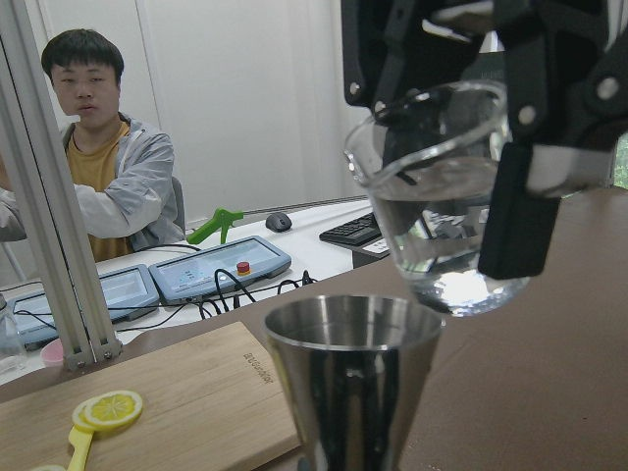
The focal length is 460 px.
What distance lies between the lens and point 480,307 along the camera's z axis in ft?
0.520

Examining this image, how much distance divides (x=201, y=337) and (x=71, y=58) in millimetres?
947

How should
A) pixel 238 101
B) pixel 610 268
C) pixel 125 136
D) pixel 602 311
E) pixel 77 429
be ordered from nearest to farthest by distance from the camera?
pixel 77 429 → pixel 602 311 → pixel 610 268 → pixel 125 136 → pixel 238 101

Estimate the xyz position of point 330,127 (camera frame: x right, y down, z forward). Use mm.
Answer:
(90, -640, 2631)

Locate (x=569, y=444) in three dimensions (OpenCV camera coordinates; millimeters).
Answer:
(236, 191, 420)

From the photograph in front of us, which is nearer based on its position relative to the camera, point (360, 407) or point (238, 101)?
point (360, 407)

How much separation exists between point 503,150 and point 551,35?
30 millimetres

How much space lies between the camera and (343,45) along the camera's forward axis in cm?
18.7

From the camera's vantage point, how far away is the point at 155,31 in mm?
2316

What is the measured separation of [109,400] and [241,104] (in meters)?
2.366

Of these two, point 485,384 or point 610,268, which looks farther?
point 610,268

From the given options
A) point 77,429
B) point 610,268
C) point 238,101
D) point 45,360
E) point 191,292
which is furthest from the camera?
point 238,101

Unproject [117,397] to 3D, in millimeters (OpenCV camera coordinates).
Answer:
(-216, 175, 499)

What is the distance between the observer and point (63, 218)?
54.2cm

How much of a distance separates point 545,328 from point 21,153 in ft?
2.196

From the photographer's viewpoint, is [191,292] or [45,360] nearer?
[45,360]

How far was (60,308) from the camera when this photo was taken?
0.566 metres

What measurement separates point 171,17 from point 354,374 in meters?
2.605

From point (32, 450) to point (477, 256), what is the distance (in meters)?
0.493

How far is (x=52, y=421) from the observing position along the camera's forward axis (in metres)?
0.486

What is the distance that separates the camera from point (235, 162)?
2.721m

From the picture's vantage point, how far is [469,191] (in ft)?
0.450

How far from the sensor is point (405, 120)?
0.487 feet
